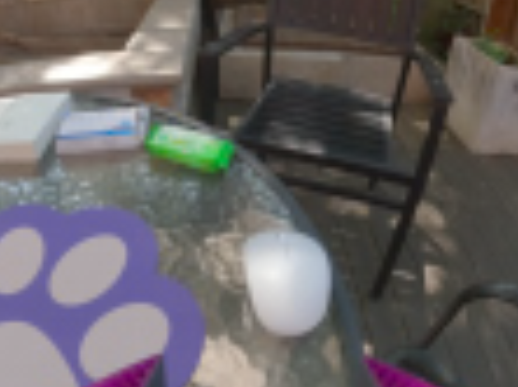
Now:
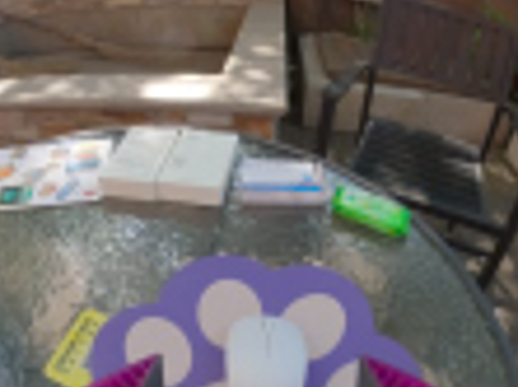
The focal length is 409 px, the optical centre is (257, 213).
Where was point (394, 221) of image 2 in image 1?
[209, 155]
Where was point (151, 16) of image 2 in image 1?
[71, 5]
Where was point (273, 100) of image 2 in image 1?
[170, 70]
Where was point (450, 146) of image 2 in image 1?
[359, 99]
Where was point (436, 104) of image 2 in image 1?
[356, 65]
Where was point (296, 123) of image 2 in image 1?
[213, 96]
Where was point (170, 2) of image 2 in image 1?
out of view
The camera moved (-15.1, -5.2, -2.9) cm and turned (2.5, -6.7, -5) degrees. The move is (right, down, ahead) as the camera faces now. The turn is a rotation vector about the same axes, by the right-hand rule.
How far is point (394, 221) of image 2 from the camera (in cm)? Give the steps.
Match in image 1: (209, 155)
Lens distortion: too large to triangulate
Estimated depth: about 44.3 cm
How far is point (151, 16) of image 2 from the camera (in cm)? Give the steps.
Match in image 1: (71, 5)
Lens distortion: too large to triangulate
Estimated depth: about 282.4 cm
